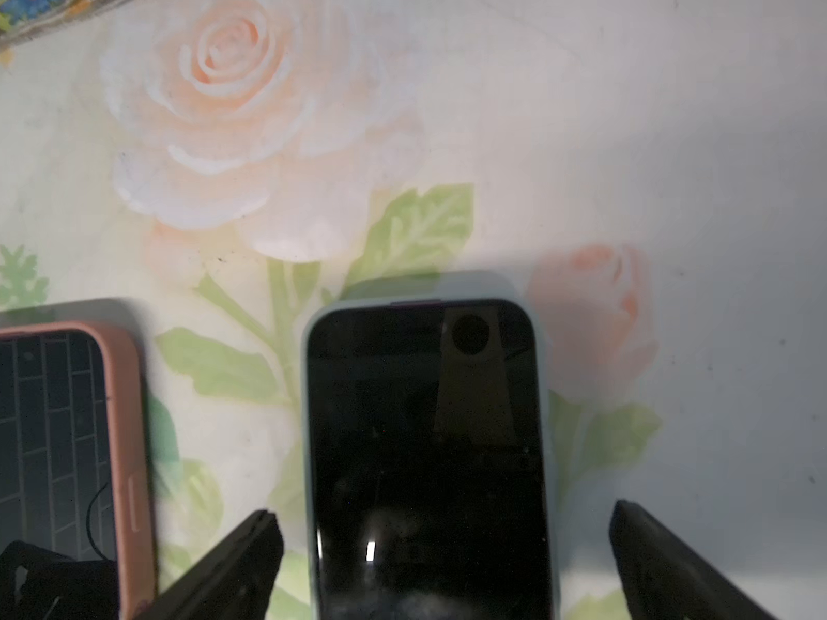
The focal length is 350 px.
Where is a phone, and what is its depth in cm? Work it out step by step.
Pixel: (429, 481)
Edge pixels: (305, 464), (543, 457)
Size in the image = sqrt((543 - 305)^2 + (464 - 457)^2) = 238 px
Physical size ≈ 7.0 cm
Distance = focal length * physical size / size in the image = 350 * 7.0 / 238 = 10.3 cm
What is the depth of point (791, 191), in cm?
11.0
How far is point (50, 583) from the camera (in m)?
0.12
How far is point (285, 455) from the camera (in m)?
0.12
